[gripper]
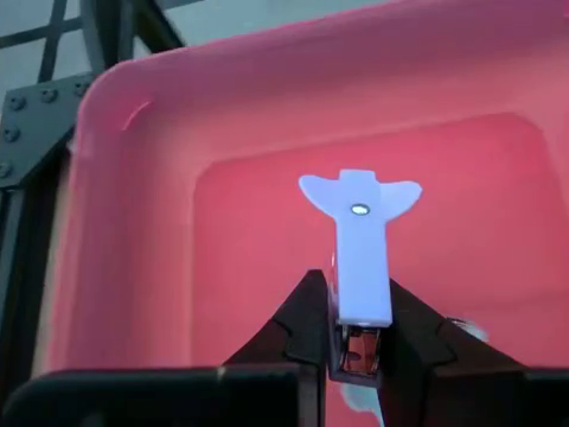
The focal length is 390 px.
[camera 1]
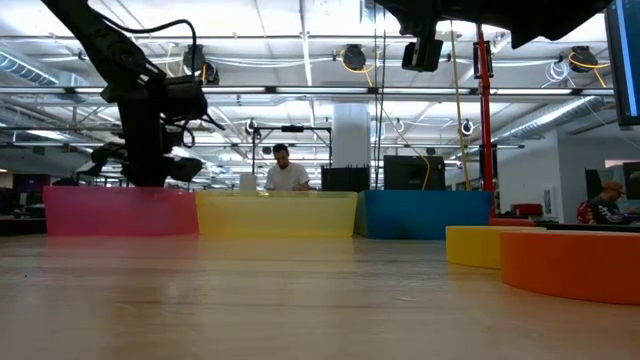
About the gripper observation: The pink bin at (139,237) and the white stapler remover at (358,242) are 109 millimetres apart.
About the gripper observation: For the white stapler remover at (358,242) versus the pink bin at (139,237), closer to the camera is the white stapler remover.
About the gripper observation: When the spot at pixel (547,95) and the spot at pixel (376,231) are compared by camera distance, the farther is the spot at pixel (547,95).
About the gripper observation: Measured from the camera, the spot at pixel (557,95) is 160 millimetres away.
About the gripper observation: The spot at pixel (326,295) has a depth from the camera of 88 millimetres.
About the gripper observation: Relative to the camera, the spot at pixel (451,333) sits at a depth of 66 millimetres.
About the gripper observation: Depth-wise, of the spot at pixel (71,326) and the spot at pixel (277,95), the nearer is the spot at pixel (71,326).
